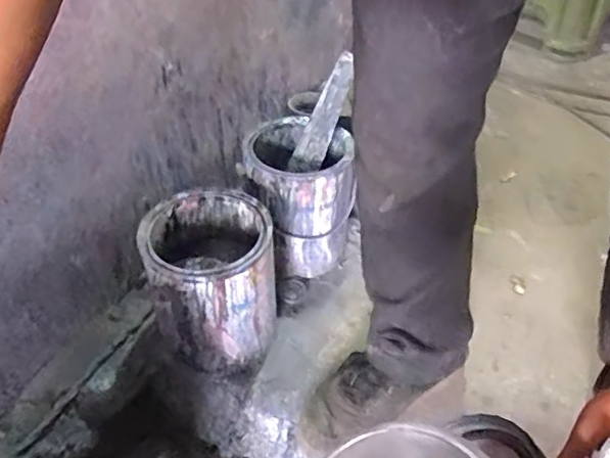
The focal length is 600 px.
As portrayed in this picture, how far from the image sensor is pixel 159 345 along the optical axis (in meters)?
0.887

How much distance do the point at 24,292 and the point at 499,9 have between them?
2.026ft

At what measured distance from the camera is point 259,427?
0.845 metres

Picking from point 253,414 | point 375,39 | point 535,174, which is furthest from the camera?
point 535,174

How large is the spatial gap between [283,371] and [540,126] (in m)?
0.834

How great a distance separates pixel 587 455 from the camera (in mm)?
348

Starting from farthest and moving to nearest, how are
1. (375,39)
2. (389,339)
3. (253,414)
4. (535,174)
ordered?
(535,174), (253,414), (389,339), (375,39)

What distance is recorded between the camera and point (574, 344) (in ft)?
2.876

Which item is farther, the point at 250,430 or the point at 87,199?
the point at 250,430

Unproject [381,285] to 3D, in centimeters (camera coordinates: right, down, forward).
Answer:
(9.0, 6.6, 70.1)

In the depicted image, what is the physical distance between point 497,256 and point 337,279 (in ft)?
0.958

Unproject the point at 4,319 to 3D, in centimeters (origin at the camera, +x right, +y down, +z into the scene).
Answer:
(-36.3, 10.9, 72.4)

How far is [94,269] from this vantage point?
33.34 inches

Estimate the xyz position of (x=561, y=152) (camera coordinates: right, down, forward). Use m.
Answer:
(0.531, -0.157, 1.239)

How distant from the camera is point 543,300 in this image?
0.926 metres

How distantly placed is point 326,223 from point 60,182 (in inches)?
14.78

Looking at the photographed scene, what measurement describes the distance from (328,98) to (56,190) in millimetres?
426

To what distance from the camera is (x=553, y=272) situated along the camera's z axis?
972mm

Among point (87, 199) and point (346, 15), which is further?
point (346, 15)

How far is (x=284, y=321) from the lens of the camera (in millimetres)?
898

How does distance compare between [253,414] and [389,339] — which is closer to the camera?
[389,339]

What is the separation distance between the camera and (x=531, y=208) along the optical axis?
43.98 inches

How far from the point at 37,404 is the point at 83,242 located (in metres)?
0.230
